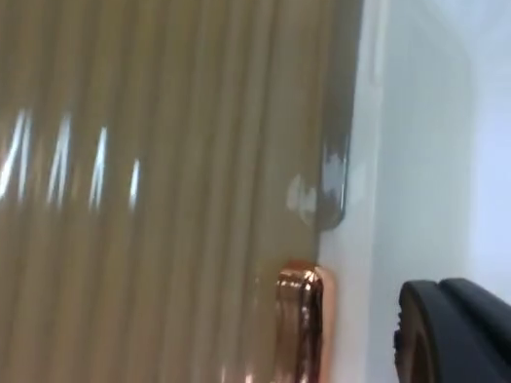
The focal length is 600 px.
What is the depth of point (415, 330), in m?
0.122
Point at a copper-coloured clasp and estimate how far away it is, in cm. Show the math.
Pixel: (303, 325)
Endpoints: (276, 321), (322, 323)
Apparent span = √((322 − 276)² + (323 − 321)²) = 46 px
Real span ≈ 1.3 cm
Depth = focal length × real span ÷ apparent span = 600 × 1.3 ÷ 46 = 17.0 cm
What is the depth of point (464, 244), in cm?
25.7
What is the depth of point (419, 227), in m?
0.251
